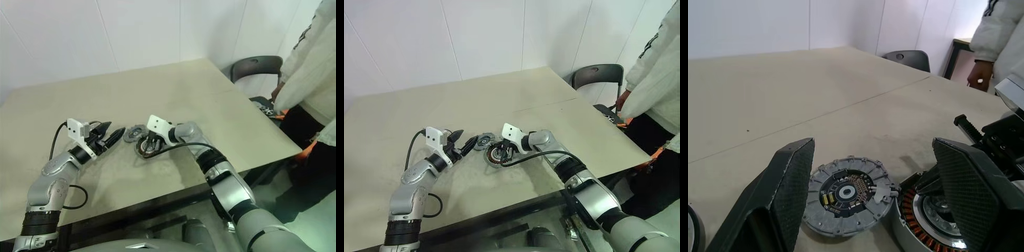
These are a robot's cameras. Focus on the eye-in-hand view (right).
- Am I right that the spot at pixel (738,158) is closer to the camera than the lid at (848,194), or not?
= No
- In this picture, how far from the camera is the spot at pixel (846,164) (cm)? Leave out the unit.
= 19.4
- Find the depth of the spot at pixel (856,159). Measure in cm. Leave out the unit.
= 19.7
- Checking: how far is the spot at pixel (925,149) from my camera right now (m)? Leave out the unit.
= 0.254
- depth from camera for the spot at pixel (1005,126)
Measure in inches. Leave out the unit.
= 6.3
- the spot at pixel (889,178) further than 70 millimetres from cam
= Yes
